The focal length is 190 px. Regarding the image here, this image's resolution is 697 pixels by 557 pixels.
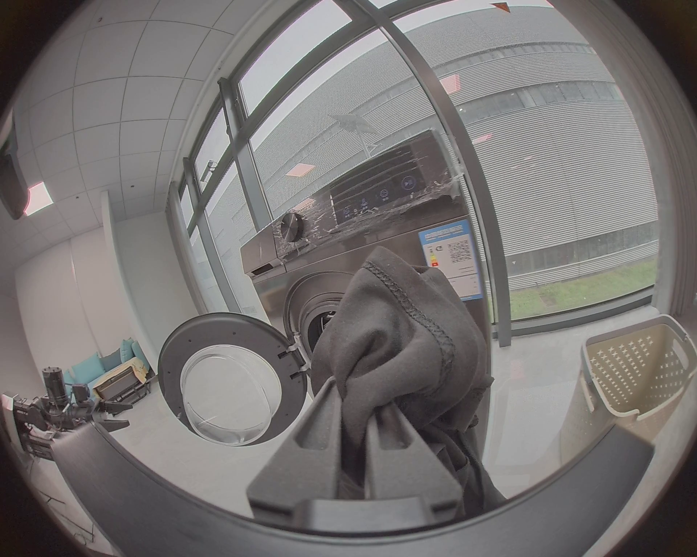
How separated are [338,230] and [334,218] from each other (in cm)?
2.2

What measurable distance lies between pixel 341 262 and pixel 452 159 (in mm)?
234

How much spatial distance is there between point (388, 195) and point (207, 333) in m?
0.53

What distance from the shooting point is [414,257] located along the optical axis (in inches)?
10.26

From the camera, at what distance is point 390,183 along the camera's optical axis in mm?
239

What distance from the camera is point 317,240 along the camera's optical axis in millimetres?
336

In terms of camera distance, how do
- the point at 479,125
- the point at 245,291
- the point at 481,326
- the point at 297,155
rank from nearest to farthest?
the point at 481,326
the point at 479,125
the point at 297,155
the point at 245,291

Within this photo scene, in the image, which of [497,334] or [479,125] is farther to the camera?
[497,334]

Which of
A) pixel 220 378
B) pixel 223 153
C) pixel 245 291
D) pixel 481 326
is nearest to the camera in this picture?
pixel 481 326

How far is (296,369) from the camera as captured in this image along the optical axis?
51.0 cm

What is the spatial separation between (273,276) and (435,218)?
397mm

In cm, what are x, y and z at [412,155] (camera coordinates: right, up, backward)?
(8.4, 16.2, -21.6)

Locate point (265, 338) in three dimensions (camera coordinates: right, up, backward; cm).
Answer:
(-23.1, -16.7, -48.0)

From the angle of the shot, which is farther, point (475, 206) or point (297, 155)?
point (297, 155)

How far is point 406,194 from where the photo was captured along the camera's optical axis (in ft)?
0.75

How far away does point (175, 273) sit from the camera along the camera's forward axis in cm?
289.0

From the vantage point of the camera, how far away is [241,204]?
1625 millimetres

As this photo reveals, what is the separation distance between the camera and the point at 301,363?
1.760 ft

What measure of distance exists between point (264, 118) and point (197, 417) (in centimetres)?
197.2

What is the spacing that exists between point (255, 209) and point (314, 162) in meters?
0.65

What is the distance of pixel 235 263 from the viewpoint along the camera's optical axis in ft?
6.84

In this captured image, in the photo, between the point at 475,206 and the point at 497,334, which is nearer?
the point at 475,206

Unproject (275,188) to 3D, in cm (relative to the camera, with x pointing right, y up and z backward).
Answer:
(-60.4, 73.1, -139.9)
